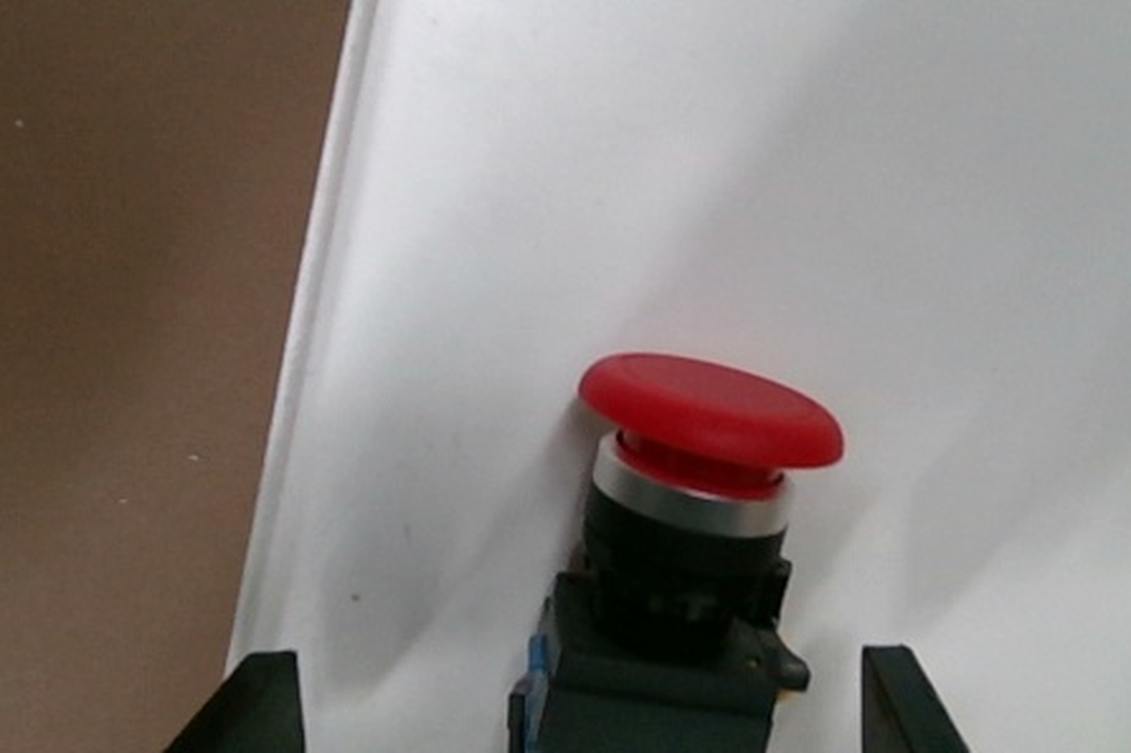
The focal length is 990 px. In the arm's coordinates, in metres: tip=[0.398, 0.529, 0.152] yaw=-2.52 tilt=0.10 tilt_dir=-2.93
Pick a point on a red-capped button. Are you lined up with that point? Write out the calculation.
Red-capped button: pixel (680, 647)
Where the gripper would land: (580, 668)
Offset right in the image: about 0.013 m
Offset up in the image: about 0.016 m
Image right, in the arm's axes = (cos(yaw), sin(yaw)) = (cos(-2.52), sin(-2.52)) = (-0.813, -0.582)
Image up, in the arm's axes = (-sin(yaw), cos(yaw)) = (0.582, -0.813)
Move = offset right * image right + offset up * image up = 0.013 * (-0.813, -0.582) + 0.016 * (0.582, -0.813) = (-0.001, -0.021) m
New position = tip + move = (0.398, 0.529) + (-0.001, -0.021) = (0.397, 0.508) m
Length of the move = sqrt((-0.001)^2 + (-0.021)^2) = 0.021 m
Lined up (within 0.02 m)? 0.021 >= 0.02, so no
